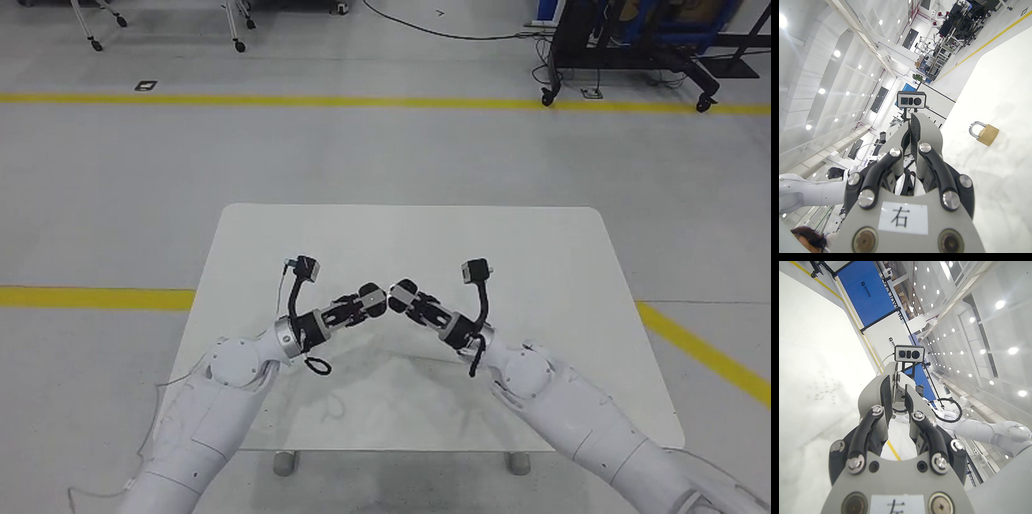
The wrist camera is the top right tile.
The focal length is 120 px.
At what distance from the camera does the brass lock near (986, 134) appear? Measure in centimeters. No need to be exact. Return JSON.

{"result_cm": 25}

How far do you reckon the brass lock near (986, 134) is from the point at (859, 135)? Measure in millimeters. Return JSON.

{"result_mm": 6444}

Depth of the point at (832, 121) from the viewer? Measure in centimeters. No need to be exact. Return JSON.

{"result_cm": 473}

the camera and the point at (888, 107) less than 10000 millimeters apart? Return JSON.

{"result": true}

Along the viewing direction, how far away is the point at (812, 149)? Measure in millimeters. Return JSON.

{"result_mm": 4396}

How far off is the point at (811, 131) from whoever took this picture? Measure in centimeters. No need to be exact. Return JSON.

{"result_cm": 394}

